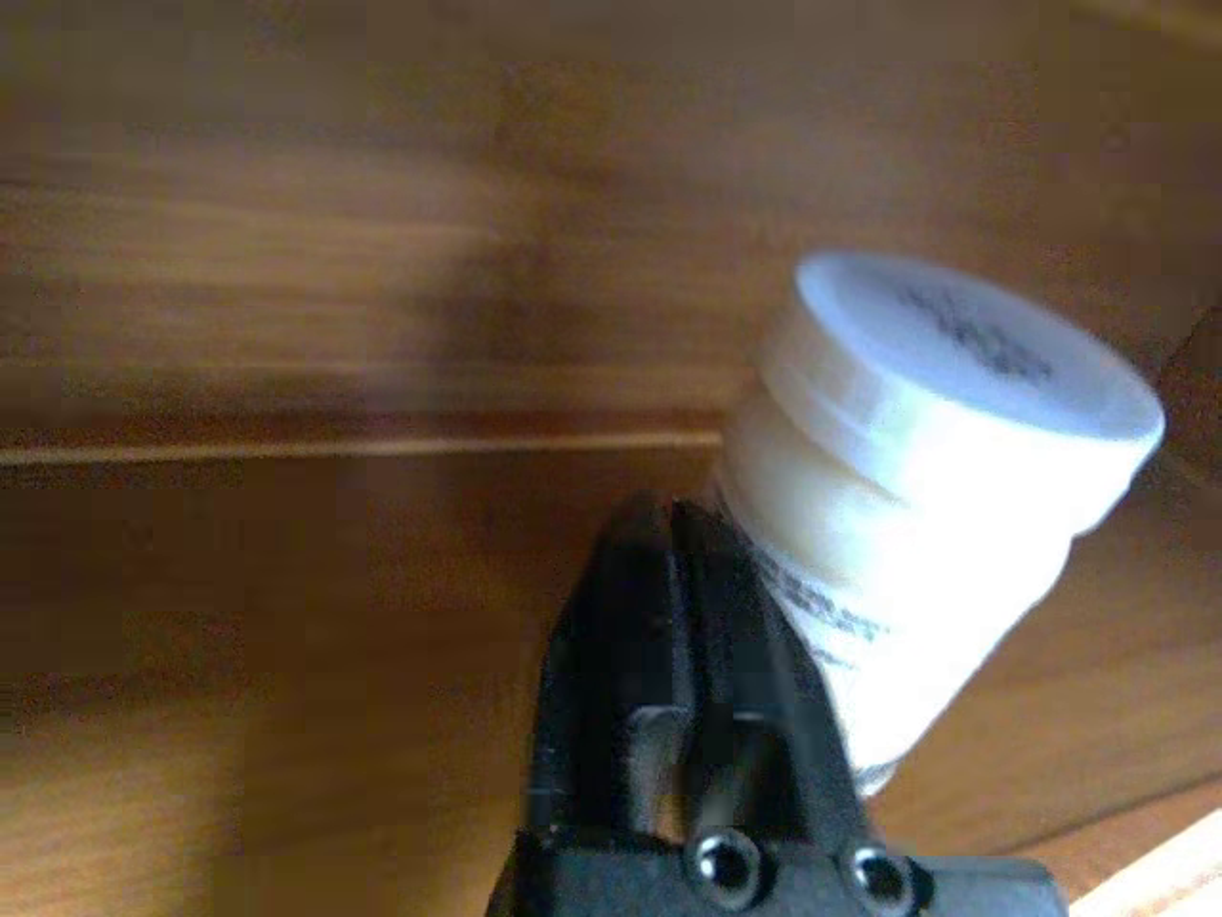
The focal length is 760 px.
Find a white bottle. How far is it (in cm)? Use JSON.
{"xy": [930, 430], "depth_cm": 7.2}
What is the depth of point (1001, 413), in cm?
7.2
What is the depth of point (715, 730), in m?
0.07
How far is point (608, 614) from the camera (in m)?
0.08
